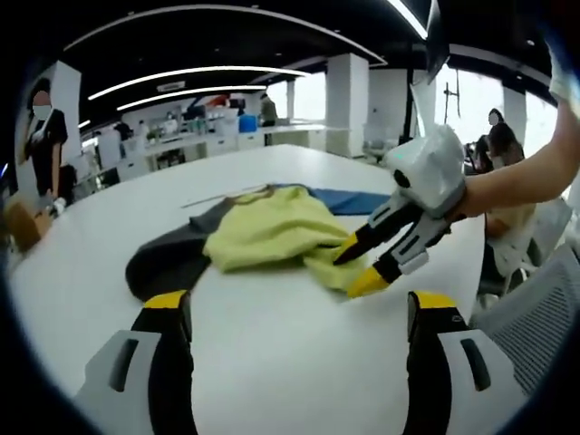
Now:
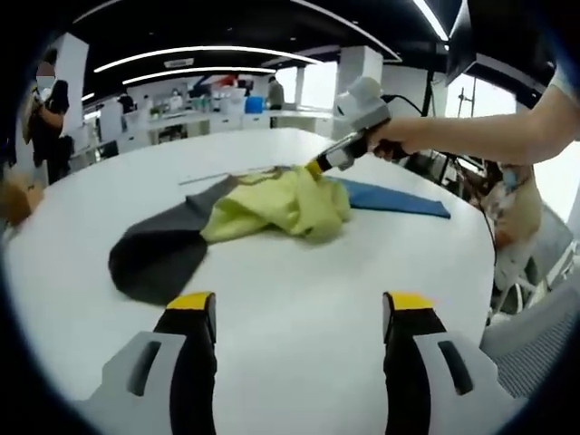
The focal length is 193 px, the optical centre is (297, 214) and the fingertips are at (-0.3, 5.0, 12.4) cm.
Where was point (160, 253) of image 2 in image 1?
[170, 267]
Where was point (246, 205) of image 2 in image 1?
[242, 224]
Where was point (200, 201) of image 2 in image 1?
[202, 222]
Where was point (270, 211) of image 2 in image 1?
[265, 229]
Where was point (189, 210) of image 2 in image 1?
[193, 231]
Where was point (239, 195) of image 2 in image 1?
[236, 214]
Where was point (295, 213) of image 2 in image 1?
[290, 228]
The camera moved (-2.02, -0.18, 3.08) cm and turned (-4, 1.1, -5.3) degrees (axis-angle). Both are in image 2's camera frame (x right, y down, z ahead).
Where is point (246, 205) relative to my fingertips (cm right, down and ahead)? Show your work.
Match in image 1: (242, 224)
Lens distortion: small
With the camera's turn undone = (242, 224) rotated by (4, -1.1, 5.3) degrees = (238, 205)
Shift in x = 238 - 246 = -8 px, too small to triangulate
Estimated depth ≈ 25.4 cm
Right of the camera ≈ -7.0 cm
Down from the camera ≈ -1.2 cm
From the fingertips = (right, down, depth) - fingertips = (-7.0, -1.2, 25.4) - (-0.3, 5.0, 12.4) = (-6.7, -6.2, 13.0) cm
Between the fingers? no
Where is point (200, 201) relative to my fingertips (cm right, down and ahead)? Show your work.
Match in image 1: (202, 222)
Lens distortion: small
With the camera's turn undone = (202, 222) rotated by (4, -1.1, 5.3) degrees = (198, 199)
Shift in x = 198 - 200 = -2 px, too small to triangulate
Estimated depth ≈ 31.1 cm
Right of the camera ≈ -17.3 cm
Down from the camera ≈ -2.2 cm
From the fingertips = (right, down, depth) - fingertips = (-17.3, -2.2, 31.1) - (-0.3, 5.0, 12.4) = (-17.0, -7.2, 18.7) cm
Between the fingers? no
